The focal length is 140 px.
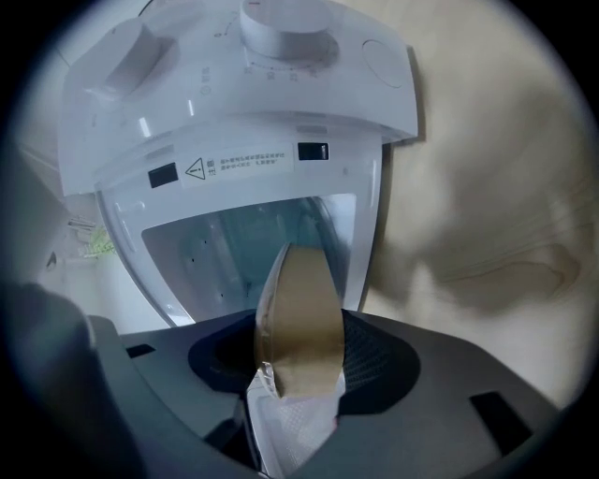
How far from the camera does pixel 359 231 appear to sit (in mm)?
136

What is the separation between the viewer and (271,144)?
0.253ft

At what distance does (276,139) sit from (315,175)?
0.04m

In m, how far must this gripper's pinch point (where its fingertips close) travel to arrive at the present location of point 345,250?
0.08

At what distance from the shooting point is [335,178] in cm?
10.3

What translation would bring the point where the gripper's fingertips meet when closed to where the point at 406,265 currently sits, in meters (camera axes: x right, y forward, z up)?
(0.117, 0.020, 0.028)

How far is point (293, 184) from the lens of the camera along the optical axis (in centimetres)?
9.5

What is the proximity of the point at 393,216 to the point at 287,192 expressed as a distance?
0.11m

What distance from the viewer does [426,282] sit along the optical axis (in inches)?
4.12

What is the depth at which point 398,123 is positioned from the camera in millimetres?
68

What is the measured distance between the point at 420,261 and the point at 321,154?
0.13 metres

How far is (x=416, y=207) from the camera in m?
0.10

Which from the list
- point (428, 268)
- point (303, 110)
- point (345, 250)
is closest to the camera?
point (303, 110)

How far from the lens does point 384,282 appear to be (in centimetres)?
16.3

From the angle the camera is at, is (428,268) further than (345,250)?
No

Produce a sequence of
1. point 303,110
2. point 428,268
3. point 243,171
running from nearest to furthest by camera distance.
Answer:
point 303,110 < point 243,171 < point 428,268

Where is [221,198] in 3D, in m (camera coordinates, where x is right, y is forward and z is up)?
(-0.054, 0.085, 0.029)

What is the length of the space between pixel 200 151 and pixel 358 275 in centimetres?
19.1

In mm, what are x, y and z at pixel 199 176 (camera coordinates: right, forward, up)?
(-64, 73, 41)

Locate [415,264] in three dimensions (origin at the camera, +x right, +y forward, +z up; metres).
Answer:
(0.111, 0.116, -0.022)

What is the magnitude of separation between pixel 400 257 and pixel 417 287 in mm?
36

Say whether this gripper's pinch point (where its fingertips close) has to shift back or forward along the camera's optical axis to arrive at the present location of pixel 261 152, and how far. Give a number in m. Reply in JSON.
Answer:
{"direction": "back", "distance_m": 0.028}

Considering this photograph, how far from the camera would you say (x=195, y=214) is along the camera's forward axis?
8.5 cm

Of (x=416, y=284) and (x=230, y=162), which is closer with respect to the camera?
(x=230, y=162)

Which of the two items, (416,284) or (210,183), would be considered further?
(416,284)

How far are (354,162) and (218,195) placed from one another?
104mm

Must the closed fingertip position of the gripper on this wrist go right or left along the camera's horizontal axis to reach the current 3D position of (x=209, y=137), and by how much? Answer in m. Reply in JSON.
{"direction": "left", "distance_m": 0.047}
